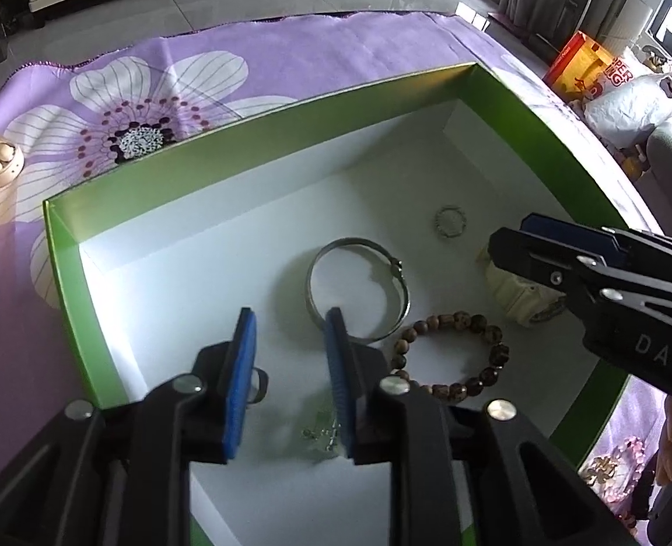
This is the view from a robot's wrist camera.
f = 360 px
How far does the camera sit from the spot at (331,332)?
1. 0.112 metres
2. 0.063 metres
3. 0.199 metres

1. 0.112 metres

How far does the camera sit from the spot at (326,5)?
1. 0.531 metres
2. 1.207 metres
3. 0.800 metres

2. 1.207 metres

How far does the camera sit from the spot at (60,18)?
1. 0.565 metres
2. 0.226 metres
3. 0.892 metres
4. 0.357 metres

3. 0.892 metres

